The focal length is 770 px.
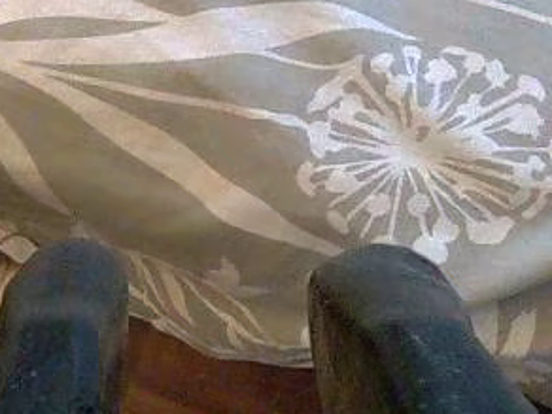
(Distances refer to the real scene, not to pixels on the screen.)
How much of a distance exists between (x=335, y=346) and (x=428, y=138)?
0.185 meters

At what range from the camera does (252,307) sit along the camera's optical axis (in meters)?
0.313

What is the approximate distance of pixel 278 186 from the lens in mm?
273

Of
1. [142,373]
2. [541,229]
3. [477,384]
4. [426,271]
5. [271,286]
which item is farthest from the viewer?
[142,373]

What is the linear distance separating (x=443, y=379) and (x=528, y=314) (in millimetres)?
213

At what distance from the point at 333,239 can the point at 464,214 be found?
0.044 meters

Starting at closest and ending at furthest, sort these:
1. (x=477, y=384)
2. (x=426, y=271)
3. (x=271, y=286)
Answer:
1. (x=477, y=384)
2. (x=426, y=271)
3. (x=271, y=286)

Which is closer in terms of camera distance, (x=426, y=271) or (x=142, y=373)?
(x=426, y=271)

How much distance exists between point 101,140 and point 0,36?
0.056 metres

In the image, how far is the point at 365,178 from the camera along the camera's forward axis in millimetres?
268

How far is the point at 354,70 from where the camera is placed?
0.272 meters

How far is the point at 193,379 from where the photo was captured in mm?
684

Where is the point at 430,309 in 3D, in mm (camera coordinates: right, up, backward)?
(15, -10, -80)

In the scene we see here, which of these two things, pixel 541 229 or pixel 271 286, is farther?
pixel 271 286

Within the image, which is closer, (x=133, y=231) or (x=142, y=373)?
(x=133, y=231)

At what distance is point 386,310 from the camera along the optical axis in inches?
3.17

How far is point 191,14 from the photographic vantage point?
27.7 cm

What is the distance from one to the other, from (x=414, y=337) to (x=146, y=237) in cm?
23.3

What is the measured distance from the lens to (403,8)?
0.904ft

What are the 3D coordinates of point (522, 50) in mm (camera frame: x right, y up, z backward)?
(81, 53, -272)

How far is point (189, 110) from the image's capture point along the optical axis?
275mm

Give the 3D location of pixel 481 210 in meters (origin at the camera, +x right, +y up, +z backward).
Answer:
(0.067, -0.001, -0.266)
